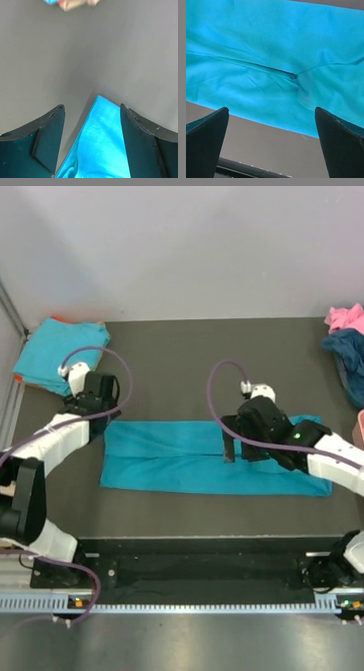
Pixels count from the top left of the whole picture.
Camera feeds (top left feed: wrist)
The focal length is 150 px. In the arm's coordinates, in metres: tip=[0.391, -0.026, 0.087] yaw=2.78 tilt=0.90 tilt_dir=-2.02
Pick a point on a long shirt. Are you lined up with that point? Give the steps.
Long shirt: pixel (104, 148)
Where the gripper would land if lowered straight down: (87, 103)
Offset right in the picture ≈ 0.023 m
Offset up in the picture ≈ -0.065 m
Picture right, in the arm's axes = (cos(yaw), sin(yaw)) = (cos(2.78), sin(2.78)) = (-0.935, 0.354)
Picture up, in the arm's axes = (-sin(yaw), cos(yaw)) = (-0.354, -0.935)
Move = offset right * picture right + offset up * picture up = 0.023 * (-0.935, 0.354) + (-0.065) * (-0.354, -0.935) = (0.002, 0.069) m
Goal = tip + move = (0.391, -0.026) + (0.002, 0.069) = (0.393, 0.043) m
Length of the move = sqrt(0.002^2 + 0.069^2) = 0.069 m
Lined up (within 0.02 m)? 0.069 >= 0.02, so no
